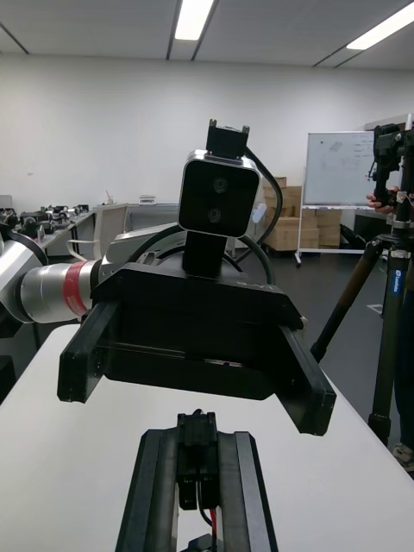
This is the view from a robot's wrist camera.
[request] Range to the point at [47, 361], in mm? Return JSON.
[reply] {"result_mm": 867}
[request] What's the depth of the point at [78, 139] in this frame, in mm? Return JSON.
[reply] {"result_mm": 4621}
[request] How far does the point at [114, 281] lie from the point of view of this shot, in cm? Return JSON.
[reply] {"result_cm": 18}
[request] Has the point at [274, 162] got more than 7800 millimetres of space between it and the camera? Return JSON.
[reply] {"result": false}
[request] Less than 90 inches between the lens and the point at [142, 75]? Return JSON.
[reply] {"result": false}
